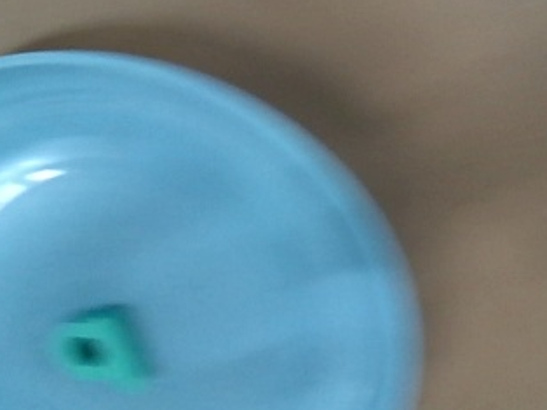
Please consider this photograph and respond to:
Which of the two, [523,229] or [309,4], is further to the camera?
[523,229]

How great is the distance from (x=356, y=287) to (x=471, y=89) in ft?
0.233

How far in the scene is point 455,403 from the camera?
9.68 inches

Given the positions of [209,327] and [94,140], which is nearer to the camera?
[94,140]

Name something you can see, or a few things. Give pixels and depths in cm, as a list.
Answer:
- blue plate (162,203): 21.7 cm

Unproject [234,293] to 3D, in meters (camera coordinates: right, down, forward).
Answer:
(-0.013, 0.030, 0.228)

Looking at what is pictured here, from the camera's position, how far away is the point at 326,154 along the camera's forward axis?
0.640ft

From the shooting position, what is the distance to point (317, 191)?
20.2cm

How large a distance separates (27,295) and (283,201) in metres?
0.095

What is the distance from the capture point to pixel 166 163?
21.0 cm

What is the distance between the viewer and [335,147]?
0.212m

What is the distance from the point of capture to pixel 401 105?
0.207 metres

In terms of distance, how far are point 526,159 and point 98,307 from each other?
5.91 inches

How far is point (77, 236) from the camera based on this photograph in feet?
0.731

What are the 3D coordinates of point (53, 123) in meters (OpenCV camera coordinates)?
(-0.067, -0.025, 0.206)

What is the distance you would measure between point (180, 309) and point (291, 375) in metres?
0.045

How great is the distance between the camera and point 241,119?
194 mm
